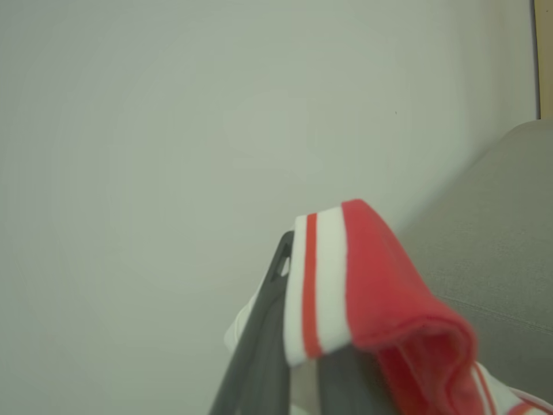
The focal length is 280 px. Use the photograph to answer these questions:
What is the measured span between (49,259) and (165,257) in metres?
0.143

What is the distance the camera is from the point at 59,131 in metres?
0.370

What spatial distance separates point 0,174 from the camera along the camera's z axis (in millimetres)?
346

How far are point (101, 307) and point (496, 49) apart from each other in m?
1.476

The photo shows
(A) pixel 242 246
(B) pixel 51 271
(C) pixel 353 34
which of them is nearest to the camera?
(B) pixel 51 271

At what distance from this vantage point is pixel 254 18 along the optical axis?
476 mm

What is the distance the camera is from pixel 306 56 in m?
0.545

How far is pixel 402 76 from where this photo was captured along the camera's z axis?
27.85 inches

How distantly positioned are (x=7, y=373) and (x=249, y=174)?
0.428 meters

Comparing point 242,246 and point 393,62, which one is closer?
point 242,246

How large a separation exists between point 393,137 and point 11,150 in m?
0.736

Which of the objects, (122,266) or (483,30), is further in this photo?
(483,30)

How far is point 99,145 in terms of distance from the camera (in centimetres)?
39.6

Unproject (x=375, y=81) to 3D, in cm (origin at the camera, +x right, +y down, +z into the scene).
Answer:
(24.1, -30.6, 65.7)

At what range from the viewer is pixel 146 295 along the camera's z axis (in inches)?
17.98

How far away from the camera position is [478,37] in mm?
904

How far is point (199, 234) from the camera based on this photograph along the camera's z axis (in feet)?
1.603

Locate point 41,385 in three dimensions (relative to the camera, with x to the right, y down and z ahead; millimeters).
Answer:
(-317, 240, 397)

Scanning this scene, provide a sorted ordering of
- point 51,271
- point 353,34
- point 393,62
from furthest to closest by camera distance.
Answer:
point 393,62 → point 353,34 → point 51,271

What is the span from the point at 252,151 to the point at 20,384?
46.3cm

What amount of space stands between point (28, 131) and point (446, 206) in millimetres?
783

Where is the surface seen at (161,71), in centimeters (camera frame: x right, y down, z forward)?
(-16.6, -19.7, 41.8)

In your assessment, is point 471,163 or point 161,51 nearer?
point 161,51
